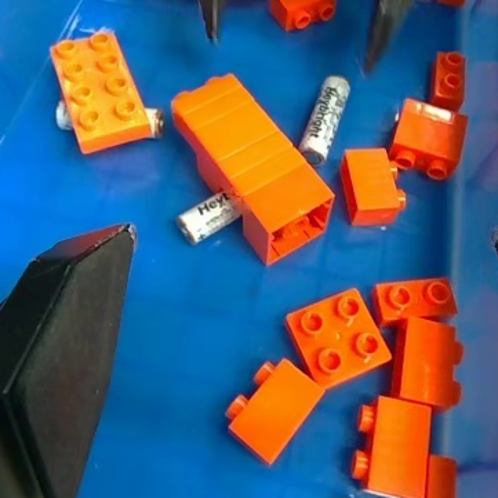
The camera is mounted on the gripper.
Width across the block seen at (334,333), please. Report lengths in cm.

3.0

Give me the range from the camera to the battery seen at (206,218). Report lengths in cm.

20.9

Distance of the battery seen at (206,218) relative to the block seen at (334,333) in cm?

6.4

